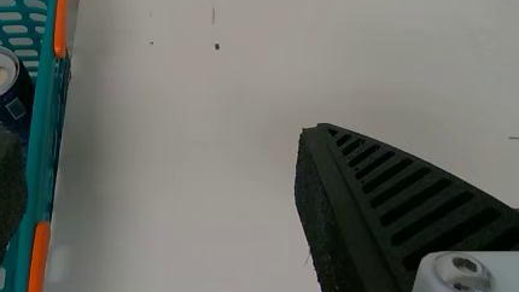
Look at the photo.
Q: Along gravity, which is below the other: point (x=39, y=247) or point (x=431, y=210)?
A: point (x=39, y=247)
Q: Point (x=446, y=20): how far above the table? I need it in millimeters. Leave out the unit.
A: 0
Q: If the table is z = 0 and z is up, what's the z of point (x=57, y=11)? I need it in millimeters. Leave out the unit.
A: 66
